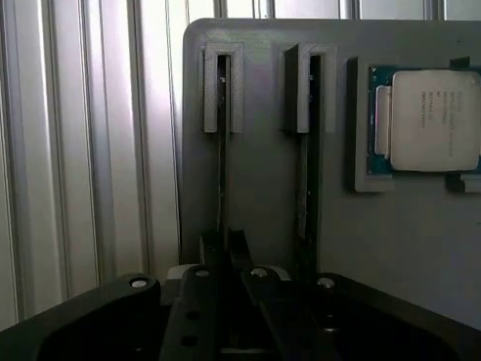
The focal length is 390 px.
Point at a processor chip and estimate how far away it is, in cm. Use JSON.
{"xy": [434, 120], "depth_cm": 16.0}
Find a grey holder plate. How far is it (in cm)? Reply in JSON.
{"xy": [271, 214], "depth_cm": 17.6}
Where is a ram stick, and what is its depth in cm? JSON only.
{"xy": [222, 176], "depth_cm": 17.3}
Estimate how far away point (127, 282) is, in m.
0.101
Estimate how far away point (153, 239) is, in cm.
18.2
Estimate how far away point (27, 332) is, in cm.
7.9
